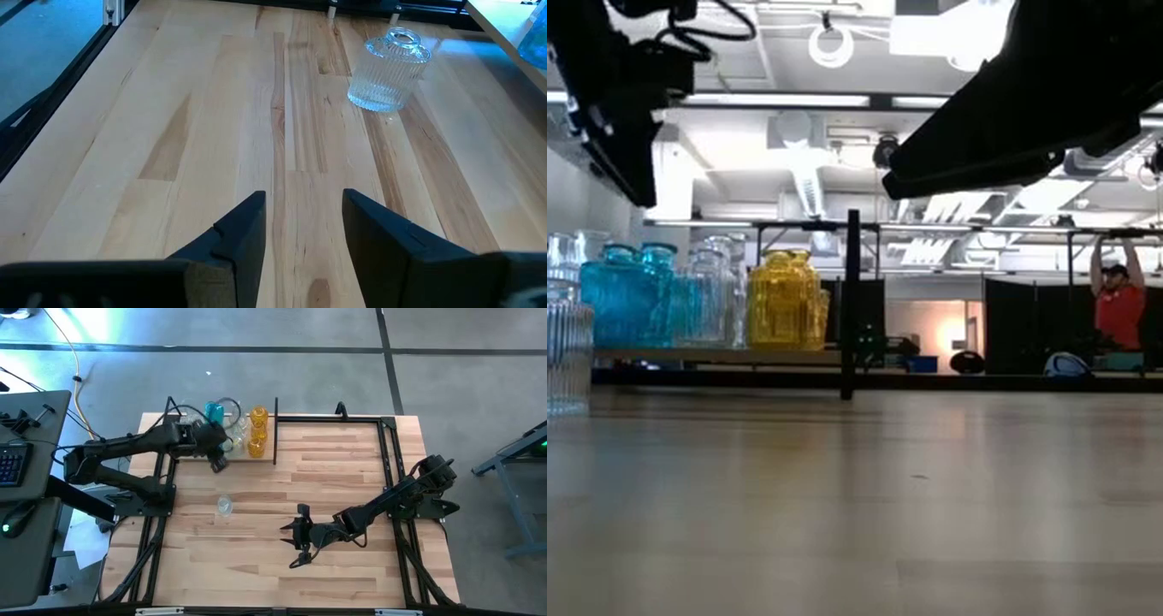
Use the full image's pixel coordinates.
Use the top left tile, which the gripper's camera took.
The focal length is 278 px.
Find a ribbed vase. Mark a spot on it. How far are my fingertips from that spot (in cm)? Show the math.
Where the fingertips would meet: at (305, 201), depth ≈ 10.9 cm
Ribbed vase: at (389, 69), depth ≈ 28.1 cm
Forward = object depth - fingertip depth = 28.1 - 10.9 = 17.2 cm
Right of the fingertips ≈ 10.2 cm
Down from the fingertips ≈ -10.4 cm
Total distance = √(forward² + right² + down²) = √(17.2² + 10.2² + (-10.4)²) = 22.5 cm
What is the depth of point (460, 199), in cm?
25.2
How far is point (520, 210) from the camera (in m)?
0.25
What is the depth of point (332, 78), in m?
0.35
